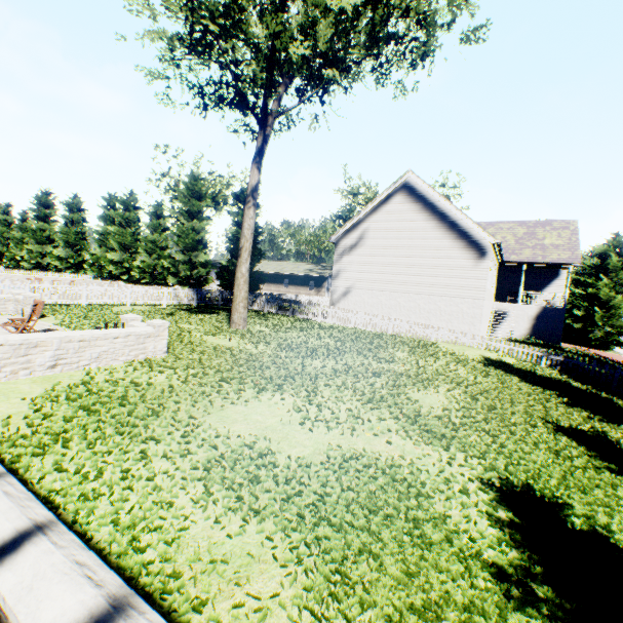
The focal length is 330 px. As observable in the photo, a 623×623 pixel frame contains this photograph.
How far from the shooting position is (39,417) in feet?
16.8

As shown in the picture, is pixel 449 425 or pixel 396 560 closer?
pixel 396 560

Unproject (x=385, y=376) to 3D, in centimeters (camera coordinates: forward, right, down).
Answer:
(1008, 228, 199)

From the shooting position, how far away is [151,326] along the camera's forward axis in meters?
9.18

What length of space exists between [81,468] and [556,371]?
18.3 metres

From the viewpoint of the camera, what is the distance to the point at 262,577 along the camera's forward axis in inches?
119

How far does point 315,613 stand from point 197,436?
10.4 ft

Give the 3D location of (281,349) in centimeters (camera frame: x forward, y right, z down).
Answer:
(1189, -107, 138)

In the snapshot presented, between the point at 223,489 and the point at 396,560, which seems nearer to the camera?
the point at 396,560

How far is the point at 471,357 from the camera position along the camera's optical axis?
15.1 meters

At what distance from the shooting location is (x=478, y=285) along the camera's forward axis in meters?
19.3

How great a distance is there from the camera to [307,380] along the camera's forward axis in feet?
27.9

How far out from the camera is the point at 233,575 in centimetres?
300

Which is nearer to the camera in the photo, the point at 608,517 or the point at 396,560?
the point at 396,560

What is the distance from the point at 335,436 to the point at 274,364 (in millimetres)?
4077

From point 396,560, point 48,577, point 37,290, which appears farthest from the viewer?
point 37,290

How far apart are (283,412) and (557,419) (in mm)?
7646

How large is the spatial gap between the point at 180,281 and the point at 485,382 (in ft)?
106

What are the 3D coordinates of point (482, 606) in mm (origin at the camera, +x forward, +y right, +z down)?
(3129, 1646, 2829)

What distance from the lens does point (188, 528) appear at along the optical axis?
3.41 meters

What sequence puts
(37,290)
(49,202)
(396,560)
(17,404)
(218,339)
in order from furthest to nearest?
(49,202) → (37,290) → (218,339) → (17,404) → (396,560)

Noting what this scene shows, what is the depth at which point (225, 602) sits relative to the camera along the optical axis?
8.99 ft

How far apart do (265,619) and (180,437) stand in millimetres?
3025
